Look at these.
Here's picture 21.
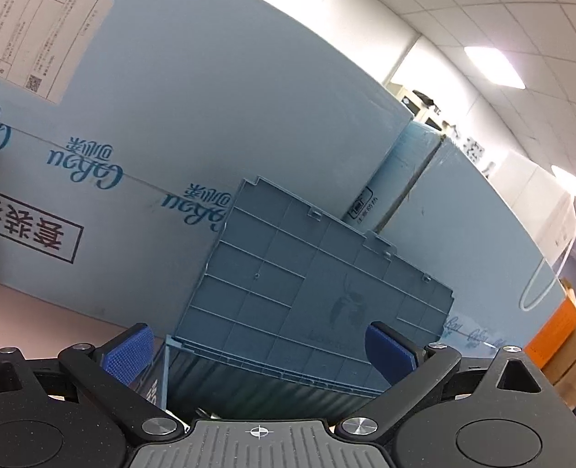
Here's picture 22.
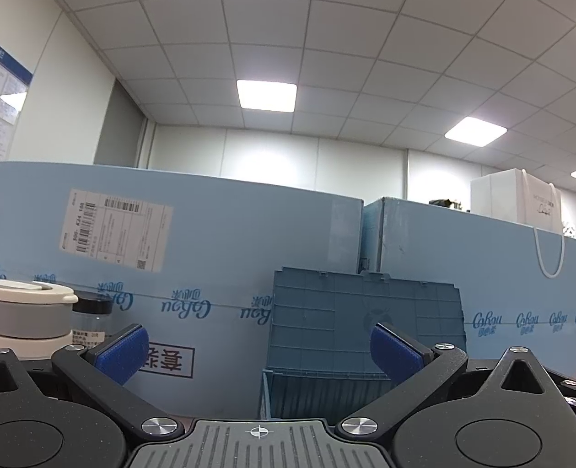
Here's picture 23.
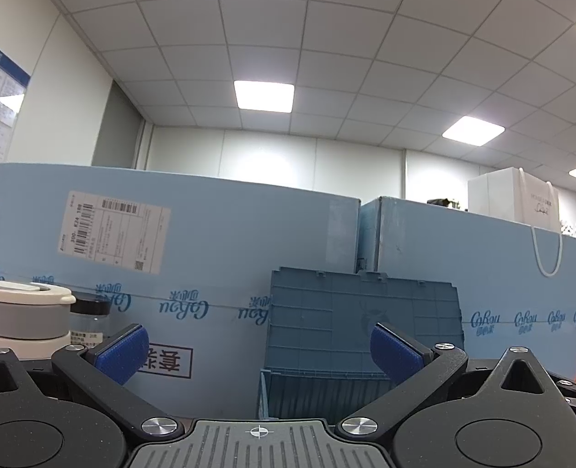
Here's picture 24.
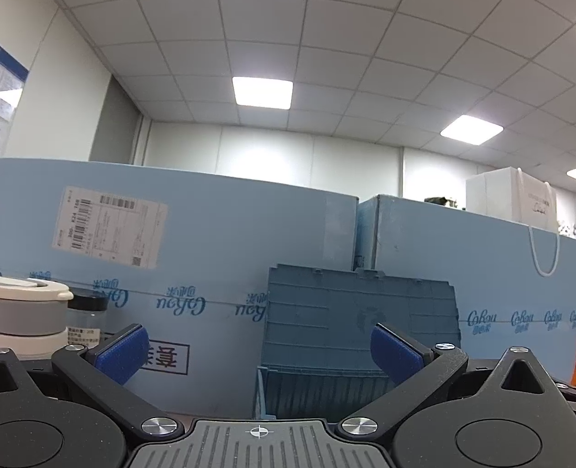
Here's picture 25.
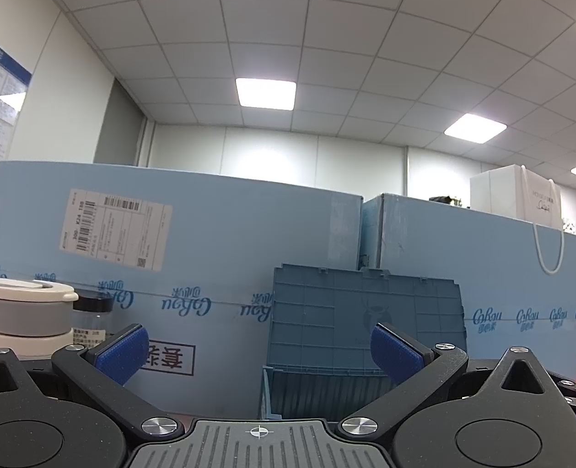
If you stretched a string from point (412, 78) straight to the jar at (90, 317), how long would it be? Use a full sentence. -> The distance separating point (412, 78) and the jar at (90, 317) is roughly 121.8 inches.
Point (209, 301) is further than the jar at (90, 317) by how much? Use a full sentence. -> Measured from the camera, point (209, 301) sits behind the jar at (90, 317) by 3.4 inches.
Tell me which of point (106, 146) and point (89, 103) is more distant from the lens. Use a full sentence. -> Checking point (106, 146) against point (89, 103), the farther from the camera turns out to be point (106, 146).
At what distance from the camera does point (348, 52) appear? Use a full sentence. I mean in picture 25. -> The camera is separated from point (348, 52) by 96.6 inches.
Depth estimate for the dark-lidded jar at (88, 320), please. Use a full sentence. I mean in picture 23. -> The picture puts the dark-lidded jar at (88, 320) at a depth of 10.5 inches.
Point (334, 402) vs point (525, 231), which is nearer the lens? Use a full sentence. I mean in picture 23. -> Weighing point (334, 402) against point (525, 231) for camera distance, the nearer is point (334, 402).
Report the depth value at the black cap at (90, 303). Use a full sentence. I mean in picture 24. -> From the lens, the black cap at (90, 303) is about 10.6 inches away.
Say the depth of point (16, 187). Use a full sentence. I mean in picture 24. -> The picture puts point (16, 187) at a depth of 12.2 inches.
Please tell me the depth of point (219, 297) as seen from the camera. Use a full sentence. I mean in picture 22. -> Looking through the camera, point (219, 297) is about 14.0 inches away.
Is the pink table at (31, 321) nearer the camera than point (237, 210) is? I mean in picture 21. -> no
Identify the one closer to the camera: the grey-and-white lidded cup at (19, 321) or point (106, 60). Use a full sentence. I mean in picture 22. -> For the grey-and-white lidded cup at (19, 321) versus point (106, 60), closer to the camera is the grey-and-white lidded cup at (19, 321).
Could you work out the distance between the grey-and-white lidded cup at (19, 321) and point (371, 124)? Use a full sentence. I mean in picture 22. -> The grey-and-white lidded cup at (19, 321) and point (371, 124) are 155.5 inches apart.
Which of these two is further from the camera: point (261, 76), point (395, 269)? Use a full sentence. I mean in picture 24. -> Comparing point (395, 269) and point (261, 76), the more distant object is point (261, 76).
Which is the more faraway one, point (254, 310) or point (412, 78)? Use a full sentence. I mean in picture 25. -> Comparing how far point (254, 310) and point (412, 78) are from the camera, the farther is point (412, 78).
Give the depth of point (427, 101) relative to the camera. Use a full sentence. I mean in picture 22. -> Point (427, 101) is at a depth of 117.4 inches.
